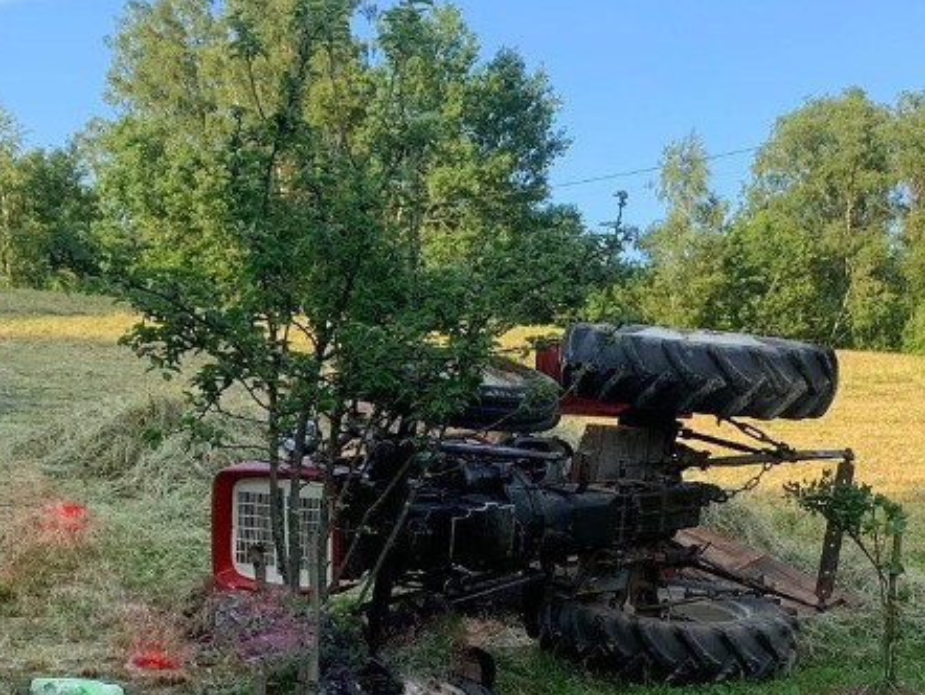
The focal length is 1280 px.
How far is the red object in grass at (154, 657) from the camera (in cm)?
589.1
